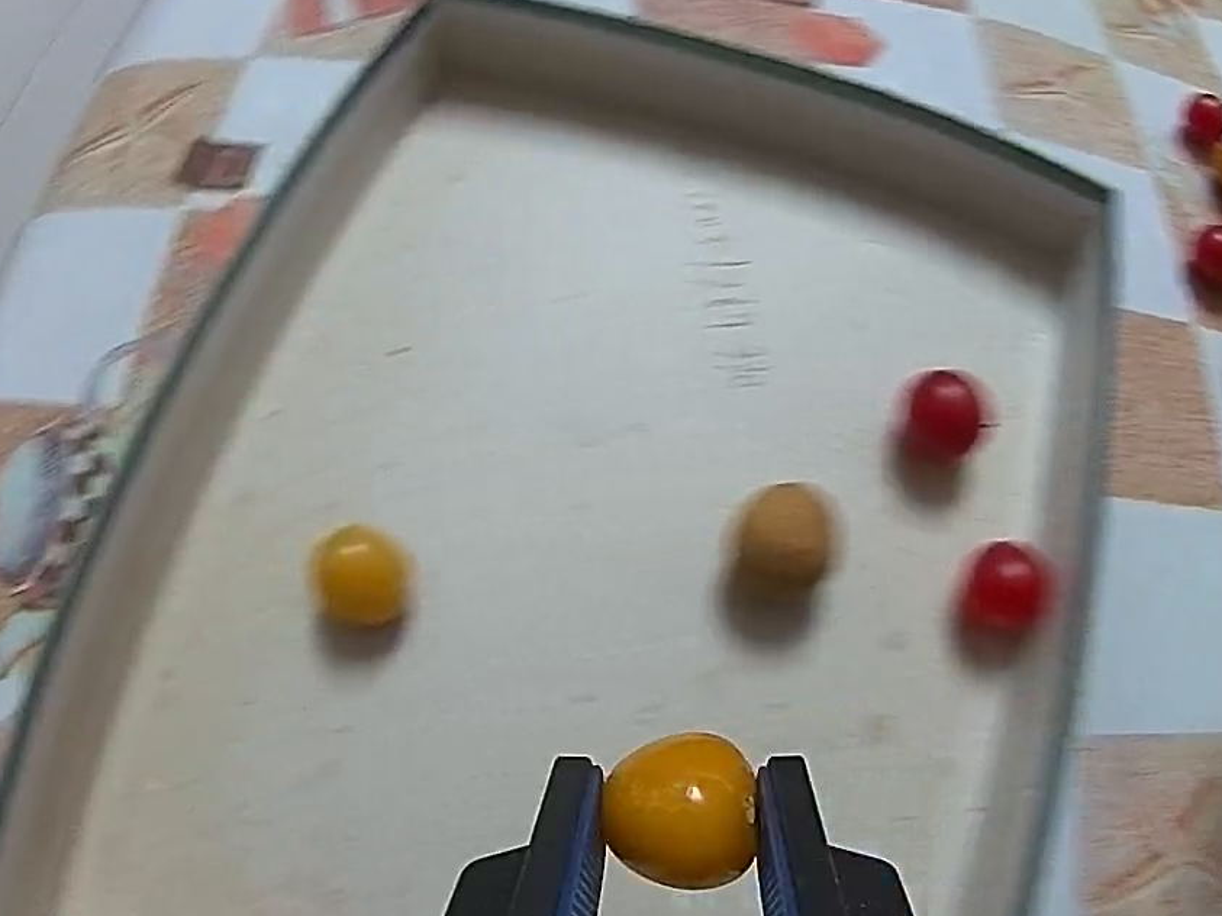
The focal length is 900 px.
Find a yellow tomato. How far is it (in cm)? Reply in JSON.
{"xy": [682, 829], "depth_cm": 11.0}
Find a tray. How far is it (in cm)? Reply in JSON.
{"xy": [1087, 464], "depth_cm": 19.8}
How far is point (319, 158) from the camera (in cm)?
20.1
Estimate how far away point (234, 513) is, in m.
0.199
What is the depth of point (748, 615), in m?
0.205
